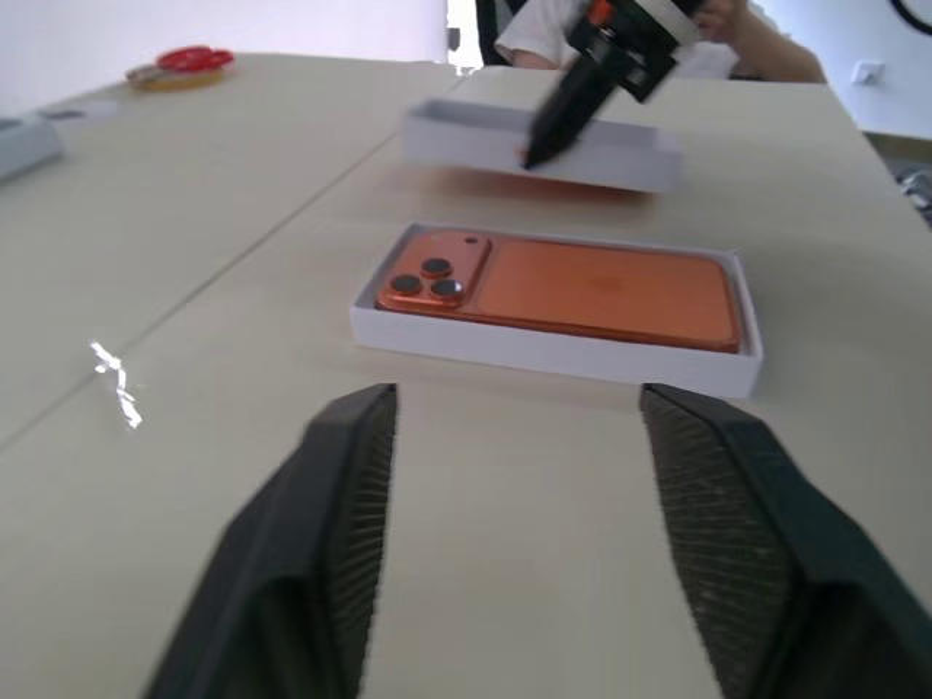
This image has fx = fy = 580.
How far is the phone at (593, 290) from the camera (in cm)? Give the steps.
Physical size: about 16.0 cm
Edges: (390, 268), (736, 306)
Apparent size = sqrt((736 - 390)^2 + (306 - 268)^2) = 348 px
Depth = focal length * physical size / apparent size = 580 * 16.0 / 348 = 26.7 cm
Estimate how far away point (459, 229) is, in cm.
30.9
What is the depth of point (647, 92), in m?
0.32
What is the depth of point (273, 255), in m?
0.34
